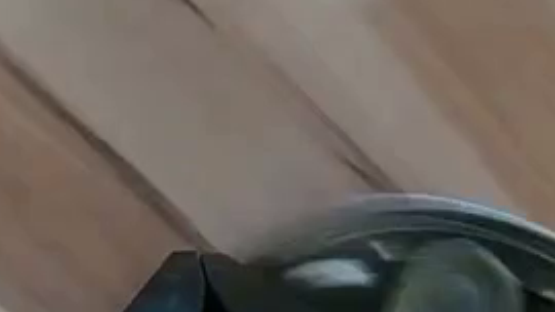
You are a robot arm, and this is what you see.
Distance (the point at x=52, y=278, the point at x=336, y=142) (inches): 3
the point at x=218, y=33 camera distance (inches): 6
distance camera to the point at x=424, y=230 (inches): 6
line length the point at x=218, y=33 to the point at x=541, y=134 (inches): 3
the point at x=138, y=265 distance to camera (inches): 6
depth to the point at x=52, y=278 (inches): 6
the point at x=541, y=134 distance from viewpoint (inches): 6
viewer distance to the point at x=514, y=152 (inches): 6
